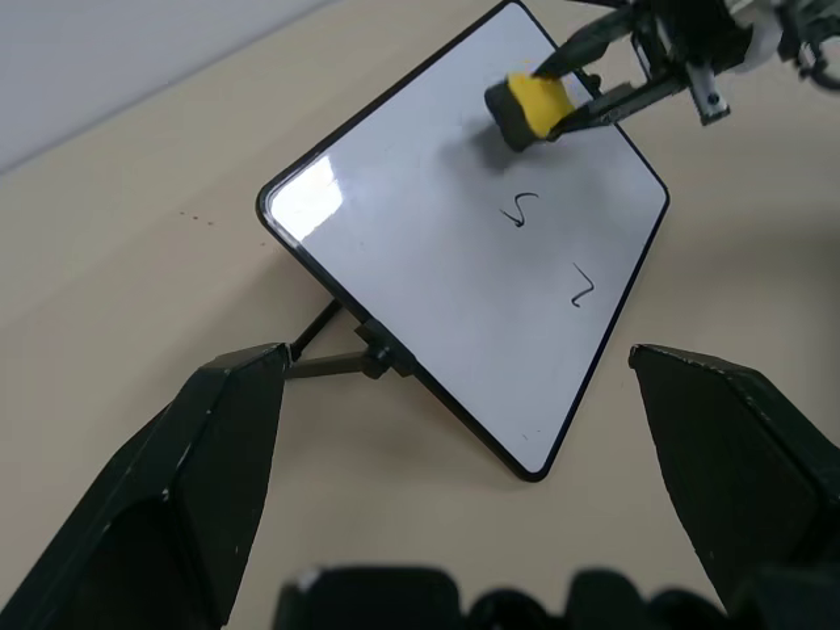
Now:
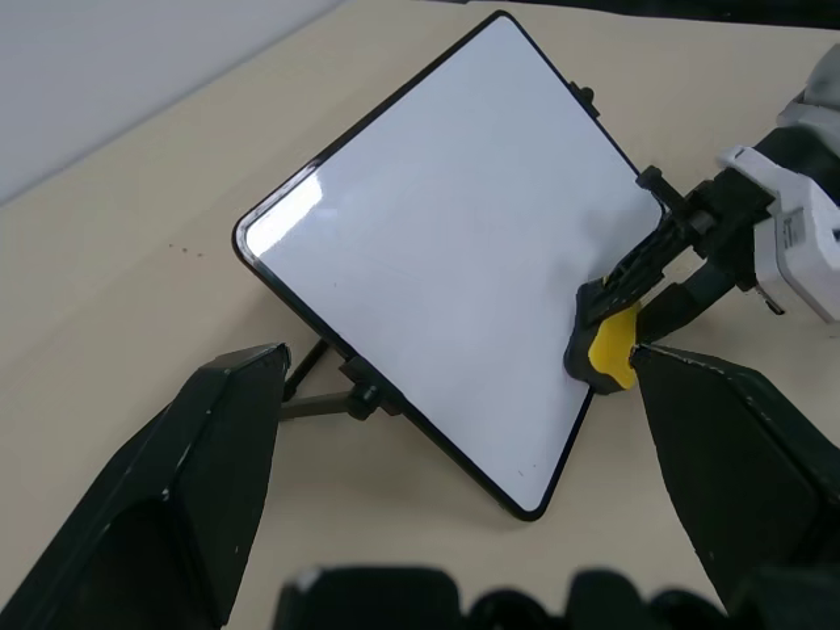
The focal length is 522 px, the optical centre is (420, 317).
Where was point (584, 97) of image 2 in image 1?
[591, 83]
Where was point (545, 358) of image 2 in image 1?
[549, 330]
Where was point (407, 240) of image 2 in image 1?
[421, 213]
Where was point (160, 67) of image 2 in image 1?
[172, 46]
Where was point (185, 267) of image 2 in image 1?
[199, 240]
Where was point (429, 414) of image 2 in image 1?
[440, 376]
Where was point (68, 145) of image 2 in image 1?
[82, 120]
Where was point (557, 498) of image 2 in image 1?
[559, 460]
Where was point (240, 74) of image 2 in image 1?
[251, 55]
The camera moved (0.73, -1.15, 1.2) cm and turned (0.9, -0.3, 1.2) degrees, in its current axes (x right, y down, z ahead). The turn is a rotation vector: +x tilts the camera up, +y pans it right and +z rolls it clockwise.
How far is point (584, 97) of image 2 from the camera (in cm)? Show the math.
Same point in image 1: (591, 83)
Lens distortion: small
Without the rotation = (591, 83) rotated by (-0.9, 0.3, -1.2) degrees = (588, 89)
Shift in y = 89 - 97 = -8 px, too small to triangulate
Depth by eye ≈ 36.6 cm
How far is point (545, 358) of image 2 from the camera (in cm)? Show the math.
Same point in image 1: (549, 330)
Lens distortion: small
Without the rotation = (549, 330) rotated by (-0.9, 0.3, -1.2) degrees = (552, 335)
Shift in y = 335 - 358 = -23 px
Pixels from centre = 335 - 317 = 18 px
Depth = (focal length × move down - pixels from centre × move ahead) / shift = (522 × (-1.15) - 18 × 1.2) / (-23) = (-600.3 - 21.6) / (-23) = -621.9 / (-23) = 27.0 cm
